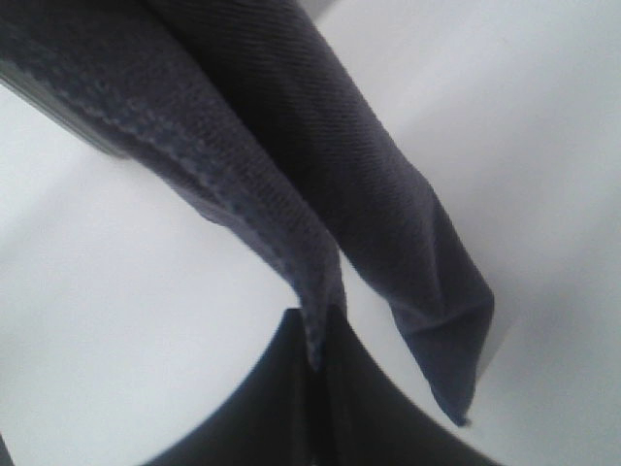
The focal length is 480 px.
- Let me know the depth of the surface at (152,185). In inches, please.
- 17.0 in
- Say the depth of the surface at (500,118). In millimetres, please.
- 320 mm
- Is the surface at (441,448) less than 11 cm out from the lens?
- yep
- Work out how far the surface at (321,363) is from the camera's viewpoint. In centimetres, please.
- 9.5 cm
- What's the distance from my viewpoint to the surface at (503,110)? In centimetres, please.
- 32.3 cm
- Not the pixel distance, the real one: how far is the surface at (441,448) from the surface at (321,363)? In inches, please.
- 1.4 in
